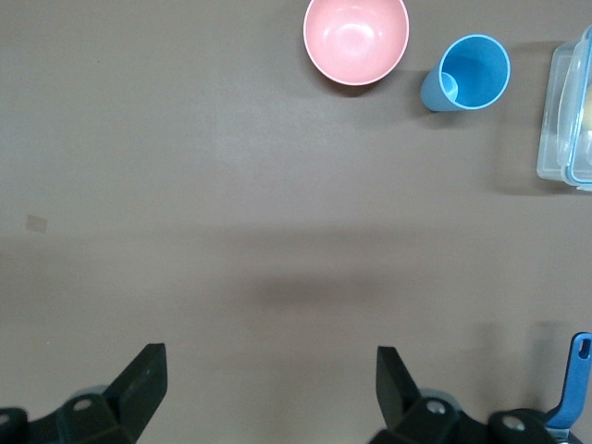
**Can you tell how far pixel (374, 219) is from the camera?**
546 mm

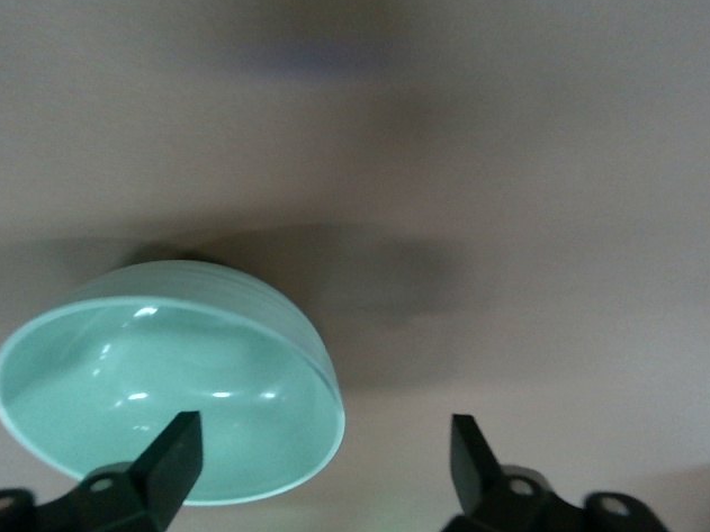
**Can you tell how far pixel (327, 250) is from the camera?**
205 mm

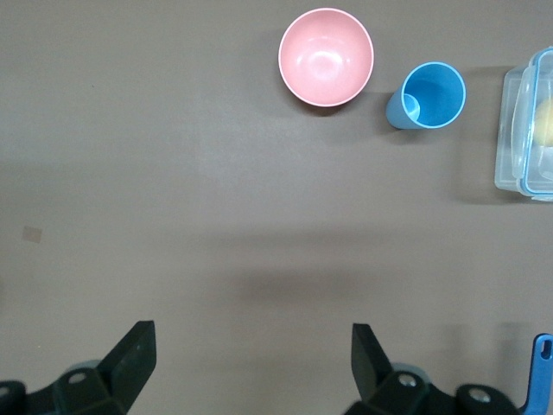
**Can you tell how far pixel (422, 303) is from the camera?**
562 mm

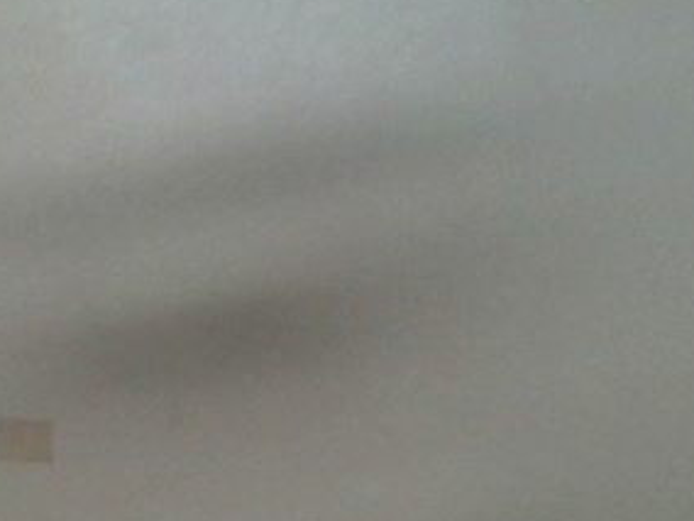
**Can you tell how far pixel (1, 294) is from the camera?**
452 mm

